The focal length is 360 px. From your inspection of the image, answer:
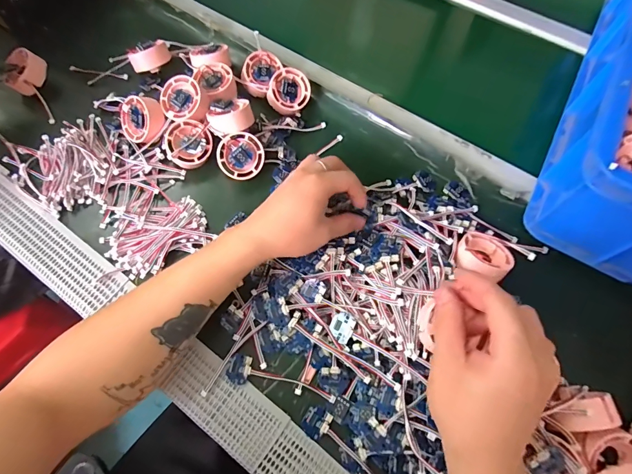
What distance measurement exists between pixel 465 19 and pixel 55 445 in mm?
884

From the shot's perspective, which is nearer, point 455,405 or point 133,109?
point 455,405

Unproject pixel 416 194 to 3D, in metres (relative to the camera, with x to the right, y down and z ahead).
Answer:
(0.119, -0.051, 0.439)

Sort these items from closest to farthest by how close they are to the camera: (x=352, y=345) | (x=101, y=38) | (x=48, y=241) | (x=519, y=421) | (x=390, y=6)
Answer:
(x=519, y=421)
(x=352, y=345)
(x=48, y=241)
(x=101, y=38)
(x=390, y=6)

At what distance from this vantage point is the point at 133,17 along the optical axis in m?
0.611

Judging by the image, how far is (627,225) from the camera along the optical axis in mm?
356

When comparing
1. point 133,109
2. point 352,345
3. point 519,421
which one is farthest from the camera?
point 133,109

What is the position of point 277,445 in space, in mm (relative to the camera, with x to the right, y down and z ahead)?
(-36, 190, 326)

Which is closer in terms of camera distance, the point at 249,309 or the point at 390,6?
the point at 249,309

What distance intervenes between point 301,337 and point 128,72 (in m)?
0.443

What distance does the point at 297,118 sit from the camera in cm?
48.1

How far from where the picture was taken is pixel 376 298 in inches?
14.03

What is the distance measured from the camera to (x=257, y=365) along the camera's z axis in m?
0.351

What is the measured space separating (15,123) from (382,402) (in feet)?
1.900

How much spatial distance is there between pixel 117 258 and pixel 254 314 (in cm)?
16.4

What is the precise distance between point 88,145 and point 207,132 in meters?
0.155

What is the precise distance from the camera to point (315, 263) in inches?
14.63

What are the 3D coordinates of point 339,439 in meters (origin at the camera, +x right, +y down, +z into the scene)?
(0.021, 0.184, 0.330)

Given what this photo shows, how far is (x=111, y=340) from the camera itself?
0.934 ft

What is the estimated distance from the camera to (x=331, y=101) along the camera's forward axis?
494mm

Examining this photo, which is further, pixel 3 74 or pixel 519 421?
pixel 3 74

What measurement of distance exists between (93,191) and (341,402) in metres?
0.362

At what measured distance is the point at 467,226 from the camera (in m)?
0.422
